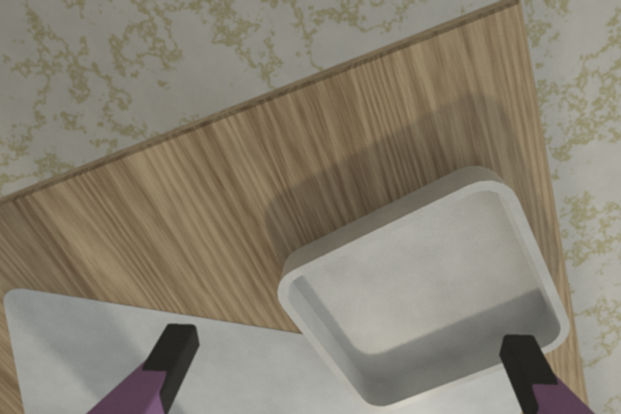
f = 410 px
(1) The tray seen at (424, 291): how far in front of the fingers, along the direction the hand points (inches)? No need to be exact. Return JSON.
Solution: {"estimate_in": 4}
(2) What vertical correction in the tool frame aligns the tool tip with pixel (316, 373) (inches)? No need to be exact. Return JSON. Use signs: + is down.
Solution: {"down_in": 5}
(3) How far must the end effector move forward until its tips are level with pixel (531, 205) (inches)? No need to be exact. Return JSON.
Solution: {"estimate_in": 4}
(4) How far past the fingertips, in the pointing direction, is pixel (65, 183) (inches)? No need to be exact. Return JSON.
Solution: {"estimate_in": 4}
